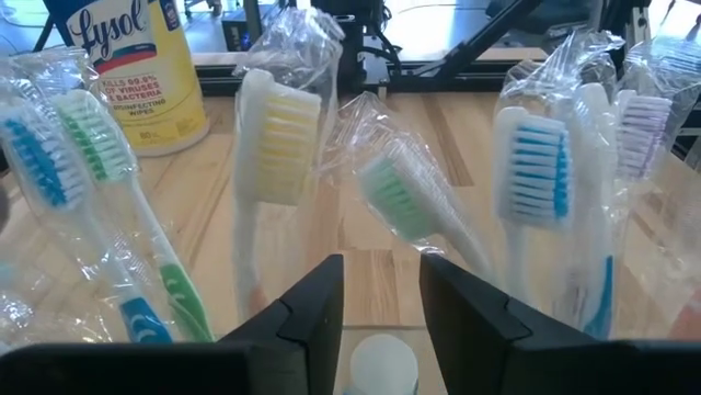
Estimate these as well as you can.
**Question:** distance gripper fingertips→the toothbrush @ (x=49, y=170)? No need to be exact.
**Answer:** Approx. 0.10 m

